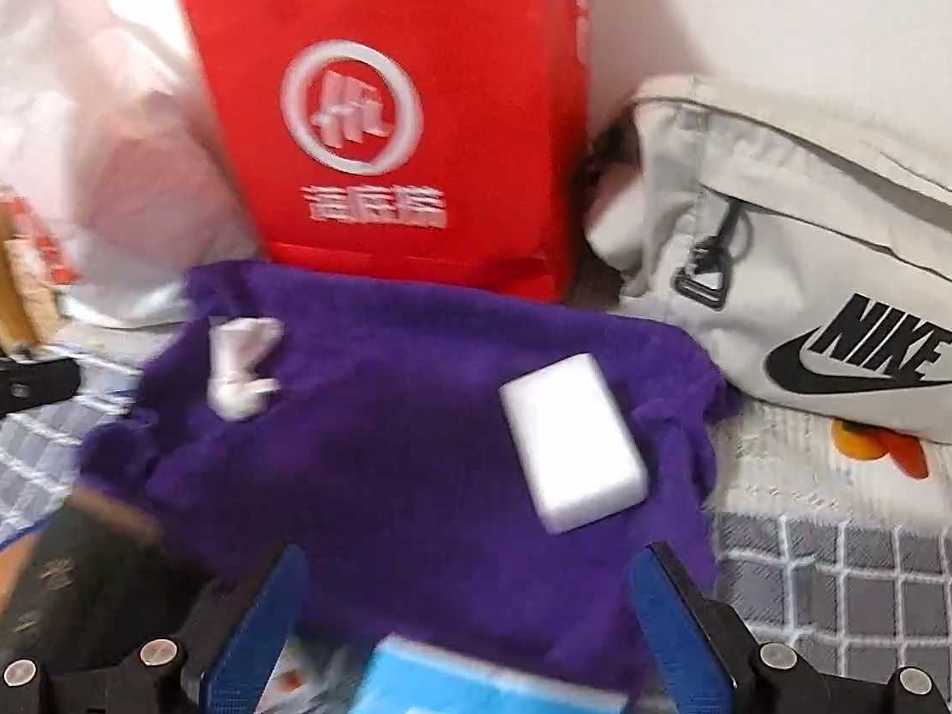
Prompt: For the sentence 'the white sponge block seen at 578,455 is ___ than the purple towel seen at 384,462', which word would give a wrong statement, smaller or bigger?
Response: bigger

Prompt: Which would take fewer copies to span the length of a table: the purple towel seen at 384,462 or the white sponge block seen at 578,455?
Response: the purple towel

